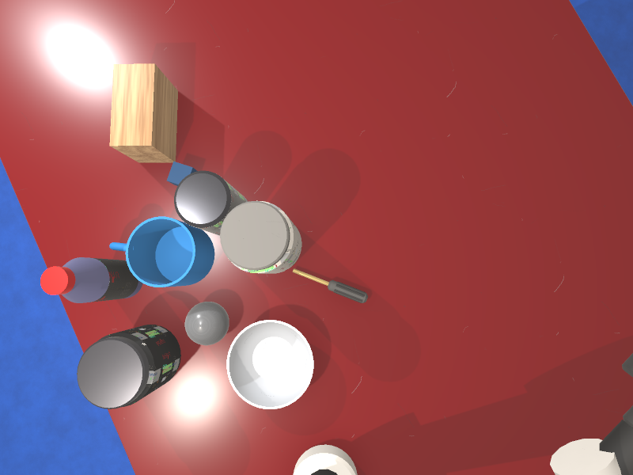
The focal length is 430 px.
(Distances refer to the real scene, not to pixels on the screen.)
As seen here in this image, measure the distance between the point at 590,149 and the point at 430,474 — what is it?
19.32 inches

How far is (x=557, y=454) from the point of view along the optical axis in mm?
468

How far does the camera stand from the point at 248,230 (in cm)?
45.7

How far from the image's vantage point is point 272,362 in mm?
580

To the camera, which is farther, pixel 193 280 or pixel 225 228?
pixel 193 280

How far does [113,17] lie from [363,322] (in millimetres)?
579

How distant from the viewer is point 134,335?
0.51 meters

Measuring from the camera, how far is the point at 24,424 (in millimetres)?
1222

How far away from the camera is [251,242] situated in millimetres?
456

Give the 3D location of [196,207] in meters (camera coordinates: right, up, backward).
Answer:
(-0.135, 0.033, -0.483)

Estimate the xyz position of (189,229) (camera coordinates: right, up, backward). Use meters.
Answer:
(-0.157, 0.010, -0.528)

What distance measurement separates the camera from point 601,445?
444mm

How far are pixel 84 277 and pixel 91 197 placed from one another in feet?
0.61

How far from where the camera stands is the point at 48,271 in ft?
1.49

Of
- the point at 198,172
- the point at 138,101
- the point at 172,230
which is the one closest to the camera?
the point at 198,172

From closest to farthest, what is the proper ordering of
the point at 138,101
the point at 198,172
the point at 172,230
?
the point at 198,172
the point at 138,101
the point at 172,230

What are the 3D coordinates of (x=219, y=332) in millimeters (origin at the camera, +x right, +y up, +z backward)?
(-124, -122, -547)

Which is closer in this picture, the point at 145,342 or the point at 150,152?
the point at 145,342

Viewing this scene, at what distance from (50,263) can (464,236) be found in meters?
0.58

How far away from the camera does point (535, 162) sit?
1.944ft

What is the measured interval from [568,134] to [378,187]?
0.27 metres

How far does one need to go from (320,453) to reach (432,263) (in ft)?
0.94
